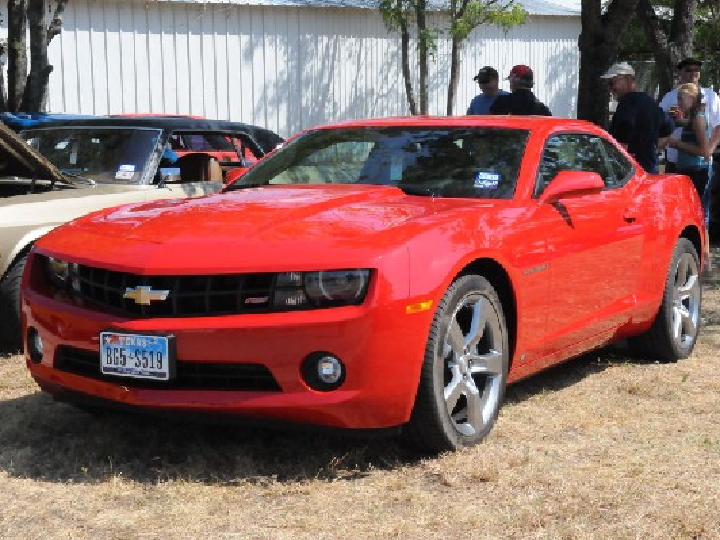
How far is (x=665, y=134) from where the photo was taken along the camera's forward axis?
9.05 m

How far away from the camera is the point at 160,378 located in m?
4.11

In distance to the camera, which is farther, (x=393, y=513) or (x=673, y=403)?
(x=673, y=403)

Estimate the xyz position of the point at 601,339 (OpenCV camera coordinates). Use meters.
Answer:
(1.22, 0.35, 5.63)

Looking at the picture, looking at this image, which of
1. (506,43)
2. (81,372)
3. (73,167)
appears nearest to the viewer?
(81,372)

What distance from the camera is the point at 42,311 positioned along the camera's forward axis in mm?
4491

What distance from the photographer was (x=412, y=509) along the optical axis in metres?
3.85

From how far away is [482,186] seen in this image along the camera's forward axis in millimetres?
5071

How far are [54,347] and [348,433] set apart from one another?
1.27 meters

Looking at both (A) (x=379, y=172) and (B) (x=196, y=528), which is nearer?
(B) (x=196, y=528)

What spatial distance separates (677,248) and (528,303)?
73.1 inches

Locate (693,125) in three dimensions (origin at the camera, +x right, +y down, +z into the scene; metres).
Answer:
(2.87, -1.25, 9.58)

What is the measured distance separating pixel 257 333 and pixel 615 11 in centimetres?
760

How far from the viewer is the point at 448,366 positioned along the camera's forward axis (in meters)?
4.41

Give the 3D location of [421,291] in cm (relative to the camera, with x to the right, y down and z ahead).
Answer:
(23, 8, 410)

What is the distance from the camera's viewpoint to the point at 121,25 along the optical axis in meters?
18.1

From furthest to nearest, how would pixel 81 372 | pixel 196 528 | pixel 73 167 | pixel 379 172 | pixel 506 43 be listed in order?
pixel 506 43 > pixel 73 167 > pixel 379 172 > pixel 81 372 > pixel 196 528

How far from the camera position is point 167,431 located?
4807mm

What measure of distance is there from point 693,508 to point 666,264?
2.50 metres

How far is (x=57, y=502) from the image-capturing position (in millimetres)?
3959

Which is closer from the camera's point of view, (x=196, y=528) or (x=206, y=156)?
(x=196, y=528)

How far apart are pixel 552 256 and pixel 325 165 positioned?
4.18ft

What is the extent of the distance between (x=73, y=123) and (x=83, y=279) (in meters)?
3.76
